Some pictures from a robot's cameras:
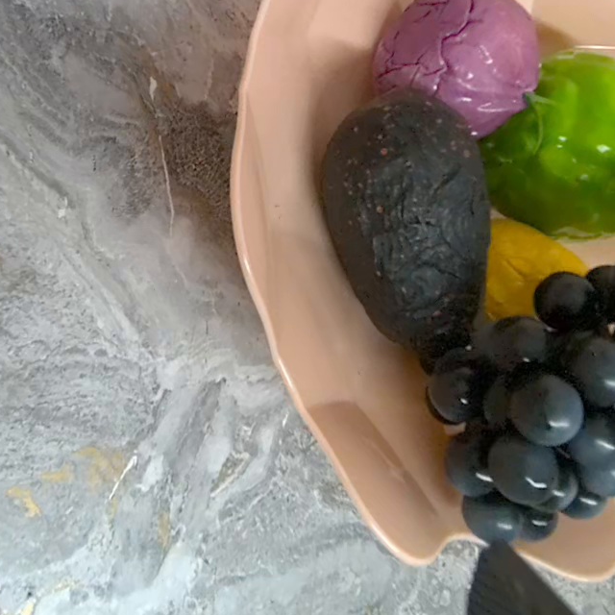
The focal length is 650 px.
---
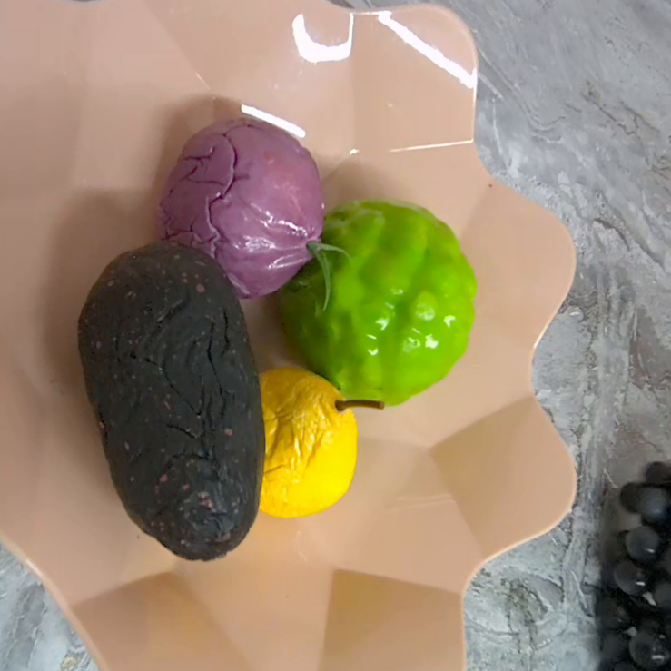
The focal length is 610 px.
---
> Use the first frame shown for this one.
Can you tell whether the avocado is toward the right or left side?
right
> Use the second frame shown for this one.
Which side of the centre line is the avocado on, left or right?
left
